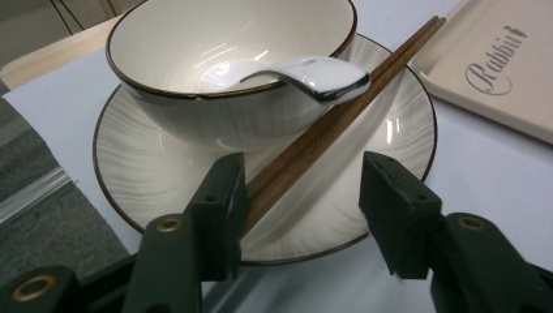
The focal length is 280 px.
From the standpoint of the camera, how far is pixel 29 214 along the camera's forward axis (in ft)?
3.161

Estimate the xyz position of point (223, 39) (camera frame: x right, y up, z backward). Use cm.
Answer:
(-3.3, 7.3, -17.6)

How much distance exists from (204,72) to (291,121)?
0.083m

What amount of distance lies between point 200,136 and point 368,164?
69mm

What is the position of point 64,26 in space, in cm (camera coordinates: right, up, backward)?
(-81.1, 49.7, -107.3)

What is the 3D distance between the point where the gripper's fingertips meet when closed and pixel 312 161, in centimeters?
1.7

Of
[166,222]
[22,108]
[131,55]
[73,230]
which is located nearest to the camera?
[166,222]

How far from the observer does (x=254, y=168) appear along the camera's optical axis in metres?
0.159

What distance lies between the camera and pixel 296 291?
0.126 meters

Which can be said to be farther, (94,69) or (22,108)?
(94,69)

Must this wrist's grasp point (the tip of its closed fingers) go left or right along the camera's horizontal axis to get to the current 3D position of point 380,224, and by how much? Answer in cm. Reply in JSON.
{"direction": "right", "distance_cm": 2.2}

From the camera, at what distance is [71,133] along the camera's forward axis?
199mm

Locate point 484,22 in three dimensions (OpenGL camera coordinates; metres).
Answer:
(0.186, 0.120, -0.251)

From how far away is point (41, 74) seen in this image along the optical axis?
291 millimetres

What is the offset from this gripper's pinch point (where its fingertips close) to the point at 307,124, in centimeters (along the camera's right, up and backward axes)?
(0.4, 2.2, -1.6)

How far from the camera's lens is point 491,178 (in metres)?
0.157

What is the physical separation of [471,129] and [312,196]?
117mm

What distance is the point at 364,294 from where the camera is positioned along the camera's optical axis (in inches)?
4.86

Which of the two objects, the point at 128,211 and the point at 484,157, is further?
the point at 484,157

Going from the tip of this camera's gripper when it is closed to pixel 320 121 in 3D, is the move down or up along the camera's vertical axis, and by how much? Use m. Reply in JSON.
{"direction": "up", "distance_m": 0.024}

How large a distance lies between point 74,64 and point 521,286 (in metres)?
0.320

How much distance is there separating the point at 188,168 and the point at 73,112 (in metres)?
0.121

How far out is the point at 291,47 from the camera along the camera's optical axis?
172 mm

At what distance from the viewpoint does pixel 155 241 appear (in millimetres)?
63

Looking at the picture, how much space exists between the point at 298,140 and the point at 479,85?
15.8 cm

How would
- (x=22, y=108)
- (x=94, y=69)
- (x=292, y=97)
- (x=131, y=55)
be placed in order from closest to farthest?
(x=292, y=97)
(x=131, y=55)
(x=22, y=108)
(x=94, y=69)

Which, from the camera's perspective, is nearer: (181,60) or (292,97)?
(292,97)
